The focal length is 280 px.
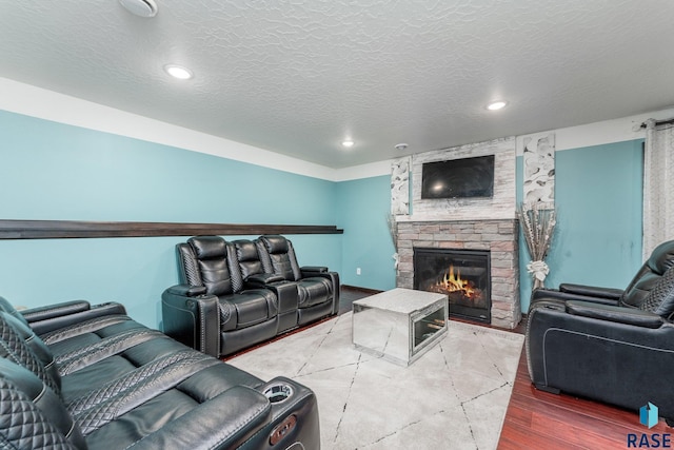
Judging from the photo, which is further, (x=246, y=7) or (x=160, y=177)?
(x=160, y=177)

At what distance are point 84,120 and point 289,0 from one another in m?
2.33

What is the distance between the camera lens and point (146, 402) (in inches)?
44.6

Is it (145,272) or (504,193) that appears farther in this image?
(504,193)

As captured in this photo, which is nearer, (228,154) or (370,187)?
(228,154)

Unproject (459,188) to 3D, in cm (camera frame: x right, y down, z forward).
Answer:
(170, -51, 385)

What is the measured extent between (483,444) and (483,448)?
0.03 m

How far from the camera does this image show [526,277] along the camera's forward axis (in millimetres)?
3494

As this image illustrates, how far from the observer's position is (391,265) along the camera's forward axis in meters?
4.65

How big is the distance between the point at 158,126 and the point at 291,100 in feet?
5.24

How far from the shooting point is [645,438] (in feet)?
4.99

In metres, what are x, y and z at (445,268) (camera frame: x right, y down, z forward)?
(1.50, 0.60, 3.83)

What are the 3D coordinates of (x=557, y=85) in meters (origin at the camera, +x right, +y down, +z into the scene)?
(1.79, -1.13, 2.26)

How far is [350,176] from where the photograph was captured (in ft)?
17.1

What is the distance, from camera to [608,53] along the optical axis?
1.84 meters

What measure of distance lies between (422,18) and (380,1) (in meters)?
0.27

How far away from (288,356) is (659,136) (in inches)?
163

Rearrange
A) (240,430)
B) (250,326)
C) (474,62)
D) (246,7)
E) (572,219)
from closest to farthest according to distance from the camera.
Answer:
(240,430), (246,7), (474,62), (250,326), (572,219)

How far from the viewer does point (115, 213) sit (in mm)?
2688

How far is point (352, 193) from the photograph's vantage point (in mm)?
5172

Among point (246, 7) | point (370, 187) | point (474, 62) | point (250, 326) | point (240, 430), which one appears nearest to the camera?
point (240, 430)

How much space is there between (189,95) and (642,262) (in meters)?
4.66

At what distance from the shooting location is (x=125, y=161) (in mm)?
2760
